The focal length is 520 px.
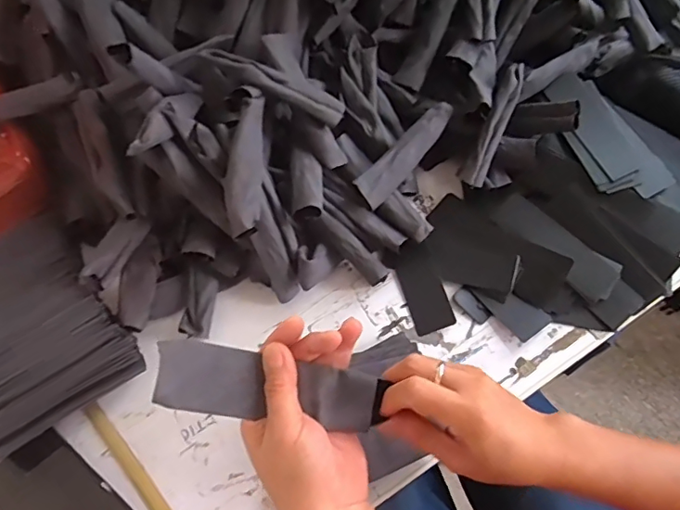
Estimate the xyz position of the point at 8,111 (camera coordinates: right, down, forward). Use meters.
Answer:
(-0.366, -0.160, 0.619)

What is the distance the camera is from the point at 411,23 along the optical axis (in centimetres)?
62.4

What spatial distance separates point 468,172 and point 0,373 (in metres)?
0.53

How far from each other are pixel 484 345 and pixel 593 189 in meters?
0.22

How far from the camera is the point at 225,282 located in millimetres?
596

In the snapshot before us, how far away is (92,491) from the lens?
510mm

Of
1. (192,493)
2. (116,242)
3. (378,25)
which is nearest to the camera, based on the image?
(192,493)

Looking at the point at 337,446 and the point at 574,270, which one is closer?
the point at 337,446

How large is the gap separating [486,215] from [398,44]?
23.7 cm

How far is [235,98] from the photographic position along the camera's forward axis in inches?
21.28

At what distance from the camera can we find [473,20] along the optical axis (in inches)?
23.46

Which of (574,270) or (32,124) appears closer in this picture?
(574,270)

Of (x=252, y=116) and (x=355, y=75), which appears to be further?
(x=355, y=75)

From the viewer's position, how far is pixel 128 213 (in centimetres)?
56.9

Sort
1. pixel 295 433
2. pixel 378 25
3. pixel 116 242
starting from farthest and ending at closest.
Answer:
pixel 378 25
pixel 116 242
pixel 295 433

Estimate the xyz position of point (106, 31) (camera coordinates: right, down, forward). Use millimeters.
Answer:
(-250, -241, 591)

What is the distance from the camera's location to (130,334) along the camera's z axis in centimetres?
57.1

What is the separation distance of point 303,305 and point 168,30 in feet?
1.16

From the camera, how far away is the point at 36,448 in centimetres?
54.9

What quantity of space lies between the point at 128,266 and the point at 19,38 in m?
0.32

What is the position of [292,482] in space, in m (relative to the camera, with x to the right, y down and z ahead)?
(-0.028, 0.140, 0.321)

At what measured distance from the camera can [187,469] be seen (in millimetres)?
524

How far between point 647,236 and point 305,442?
44.7cm
